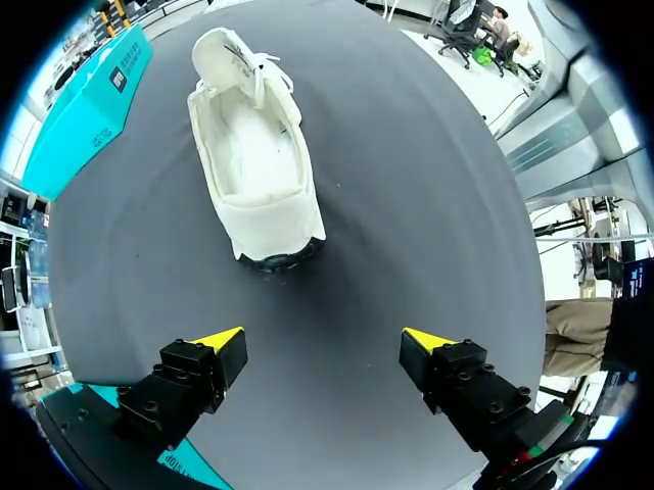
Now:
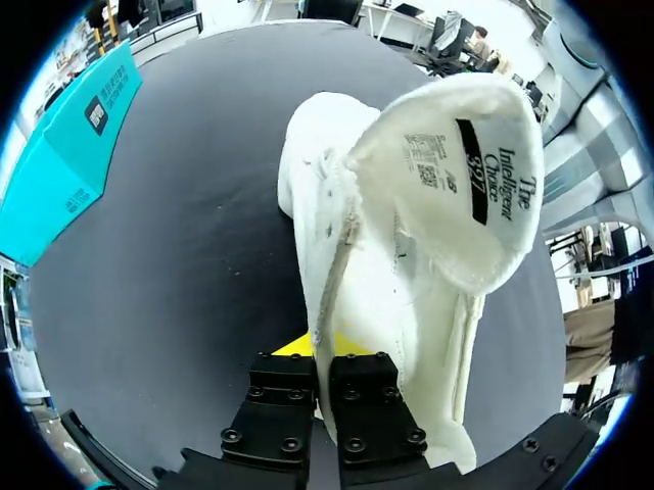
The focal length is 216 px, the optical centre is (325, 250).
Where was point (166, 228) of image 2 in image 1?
[164, 141]
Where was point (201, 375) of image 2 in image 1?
[165, 231]
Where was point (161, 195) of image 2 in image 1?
[165, 123]
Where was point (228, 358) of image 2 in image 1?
[184, 216]
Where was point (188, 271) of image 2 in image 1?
[173, 163]
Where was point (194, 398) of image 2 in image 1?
[156, 252]
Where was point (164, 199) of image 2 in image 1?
[166, 125]
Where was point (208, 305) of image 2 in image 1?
[181, 182]
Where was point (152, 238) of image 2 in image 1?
[154, 149]
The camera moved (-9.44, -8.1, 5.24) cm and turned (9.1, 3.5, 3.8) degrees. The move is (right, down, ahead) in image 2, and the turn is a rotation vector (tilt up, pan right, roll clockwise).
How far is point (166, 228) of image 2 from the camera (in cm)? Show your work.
Same point in image 1: (164, 141)
Lens distortion: too large to triangulate
Estimated depth ≈ 16.4 cm
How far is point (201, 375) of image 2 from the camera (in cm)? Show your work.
Same point in image 1: (165, 231)
Lens distortion: too large to triangulate
Estimated depth ≈ 13.4 cm
